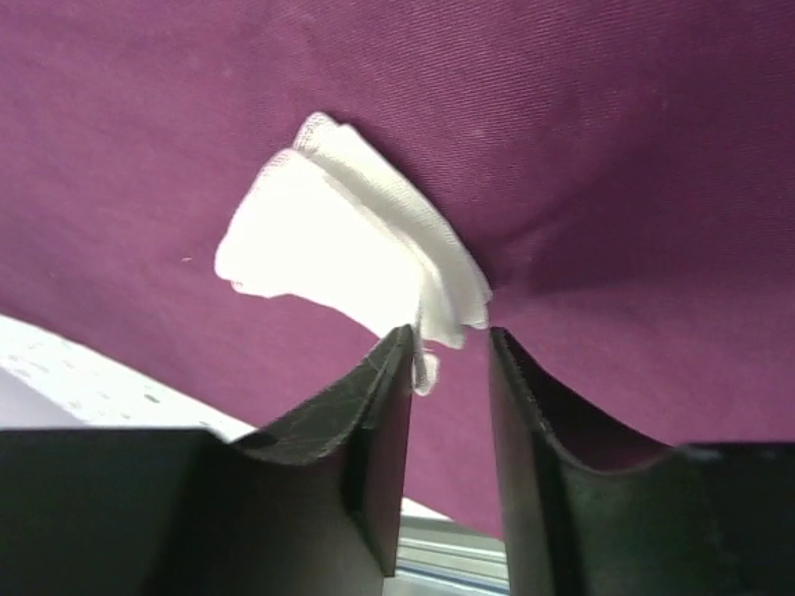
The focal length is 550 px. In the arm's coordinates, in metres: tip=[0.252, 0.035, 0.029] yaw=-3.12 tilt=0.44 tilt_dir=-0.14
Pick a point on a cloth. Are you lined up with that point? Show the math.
Cloth: pixel (639, 117)
Going straight down, the gripper lands at: (458, 325)
Error right in the picture: about 0.032 m
Error up in the picture: about 0.068 m
Picture right, in the arm's axes = (cos(yaw), sin(yaw)) = (cos(-3.12), sin(-3.12)) = (-1.000, -0.022)
Picture up, in the arm's axes = (-sin(yaw), cos(yaw)) = (0.022, -1.000)
Move = error right * picture right + error up * picture up = 0.032 * (-1.000, -0.022) + 0.068 * (0.022, -1.000) = (-0.031, -0.069) m
New position = tip + move = (0.252, 0.035) + (-0.031, -0.069) = (0.221, -0.034) m
Distance to move = sqrt((-0.031)^2 + (-0.069)^2) = 0.076 m
Lined up (within 0.02 m)? 0.076 >= 0.02, so no
